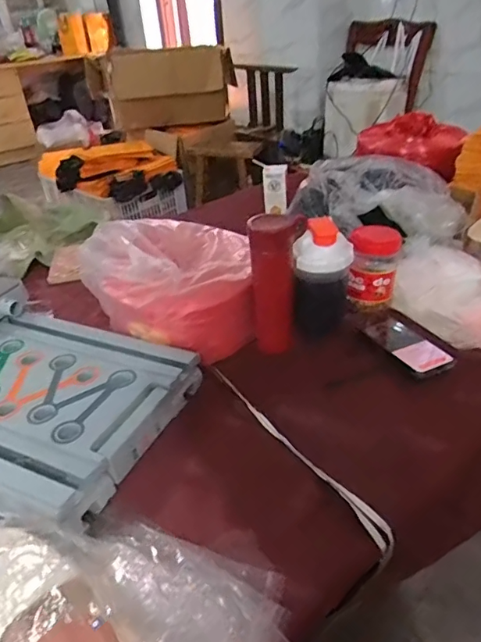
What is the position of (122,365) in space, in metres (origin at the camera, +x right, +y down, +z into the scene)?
(-0.175, 0.065, 0.737)

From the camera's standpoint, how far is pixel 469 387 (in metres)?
0.707

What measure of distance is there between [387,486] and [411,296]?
375 mm

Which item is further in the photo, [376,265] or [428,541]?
[376,265]

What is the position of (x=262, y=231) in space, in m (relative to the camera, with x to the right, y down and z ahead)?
(0.033, -0.132, 0.734)

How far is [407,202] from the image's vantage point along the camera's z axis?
3.592ft

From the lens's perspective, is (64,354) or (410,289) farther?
(410,289)

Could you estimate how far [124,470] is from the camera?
24.65 inches

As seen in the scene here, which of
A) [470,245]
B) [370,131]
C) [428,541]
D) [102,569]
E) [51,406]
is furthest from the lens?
[370,131]

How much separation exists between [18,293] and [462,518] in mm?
811

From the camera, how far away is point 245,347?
0.833 meters

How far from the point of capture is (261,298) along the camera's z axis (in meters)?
0.800

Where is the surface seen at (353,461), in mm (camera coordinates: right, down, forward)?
(172, 214, 761)

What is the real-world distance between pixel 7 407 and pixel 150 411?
0.657 ft

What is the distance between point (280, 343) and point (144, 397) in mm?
248

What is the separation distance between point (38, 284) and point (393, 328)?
0.796 m

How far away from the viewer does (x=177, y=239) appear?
0.869 meters

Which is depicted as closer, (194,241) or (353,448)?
(353,448)

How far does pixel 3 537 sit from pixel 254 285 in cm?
47.7

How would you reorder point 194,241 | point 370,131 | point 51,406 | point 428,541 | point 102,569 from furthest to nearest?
point 370,131, point 194,241, point 428,541, point 51,406, point 102,569

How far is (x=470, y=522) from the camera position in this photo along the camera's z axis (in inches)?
28.30

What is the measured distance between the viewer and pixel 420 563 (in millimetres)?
745

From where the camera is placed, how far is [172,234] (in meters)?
0.871
